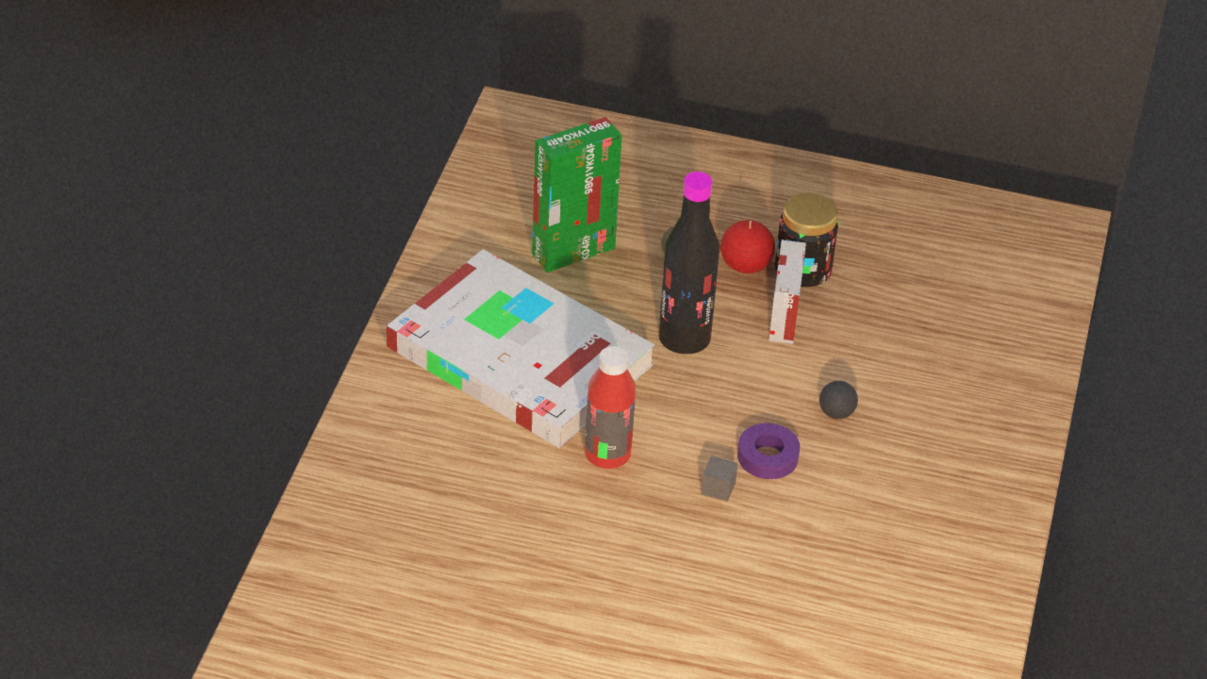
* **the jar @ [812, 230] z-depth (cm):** 296
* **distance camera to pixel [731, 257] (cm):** 301
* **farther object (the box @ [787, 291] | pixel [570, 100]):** pixel [570, 100]
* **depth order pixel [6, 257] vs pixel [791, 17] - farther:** pixel [6, 257]
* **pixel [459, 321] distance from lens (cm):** 292
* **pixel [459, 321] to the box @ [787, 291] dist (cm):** 37
